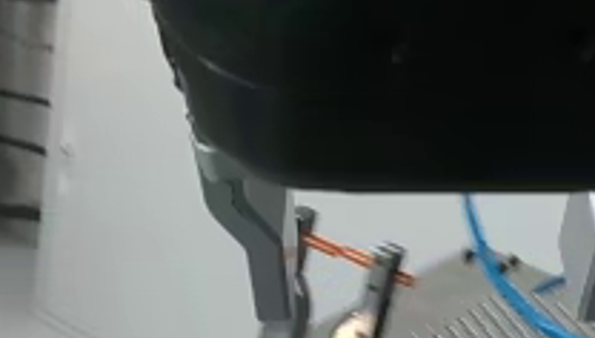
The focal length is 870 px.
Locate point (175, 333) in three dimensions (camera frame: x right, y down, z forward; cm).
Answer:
(-22.8, 30.8, 163.0)

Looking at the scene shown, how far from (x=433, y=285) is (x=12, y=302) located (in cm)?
144.1

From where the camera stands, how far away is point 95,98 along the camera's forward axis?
5.332 ft

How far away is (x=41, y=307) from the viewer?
5.959ft

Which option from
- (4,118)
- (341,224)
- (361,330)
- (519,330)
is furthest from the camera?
(4,118)

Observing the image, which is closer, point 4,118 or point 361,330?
point 361,330

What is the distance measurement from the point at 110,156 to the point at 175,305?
0.979ft

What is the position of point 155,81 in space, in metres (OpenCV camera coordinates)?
(-0.242, -0.148, 1.543)

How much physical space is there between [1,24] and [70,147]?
491 millimetres

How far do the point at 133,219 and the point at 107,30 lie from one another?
0.339 meters

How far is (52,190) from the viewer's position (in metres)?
1.734

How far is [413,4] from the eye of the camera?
78 mm

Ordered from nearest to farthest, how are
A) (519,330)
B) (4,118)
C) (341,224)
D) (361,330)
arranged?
(361,330)
(519,330)
(341,224)
(4,118)

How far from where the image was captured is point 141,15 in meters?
1.531

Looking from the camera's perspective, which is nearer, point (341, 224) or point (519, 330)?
point (519, 330)

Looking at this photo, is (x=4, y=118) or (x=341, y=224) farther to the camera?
(x=4, y=118)

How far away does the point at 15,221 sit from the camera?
7.119 ft

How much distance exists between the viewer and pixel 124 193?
5.358 ft

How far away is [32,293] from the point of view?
6.339 ft

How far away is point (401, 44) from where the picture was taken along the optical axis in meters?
0.081

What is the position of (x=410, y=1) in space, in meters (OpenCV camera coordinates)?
(0.010, -0.015, 0.078)

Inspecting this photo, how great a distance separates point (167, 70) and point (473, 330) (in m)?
1.048

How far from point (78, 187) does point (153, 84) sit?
287 millimetres
